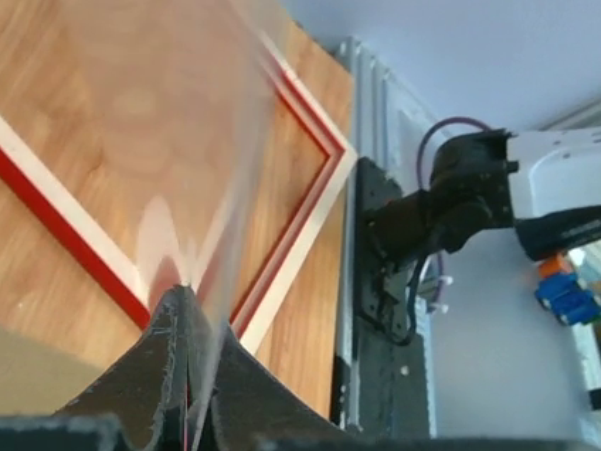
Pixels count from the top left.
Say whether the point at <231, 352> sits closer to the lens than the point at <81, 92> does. Yes.
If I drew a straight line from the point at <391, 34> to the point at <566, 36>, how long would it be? 20.7 cm.
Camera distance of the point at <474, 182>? 55.1 cm.
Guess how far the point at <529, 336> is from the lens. 83.7 cm.
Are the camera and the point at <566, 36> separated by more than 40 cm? Yes.
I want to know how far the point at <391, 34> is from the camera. 82.4 cm.
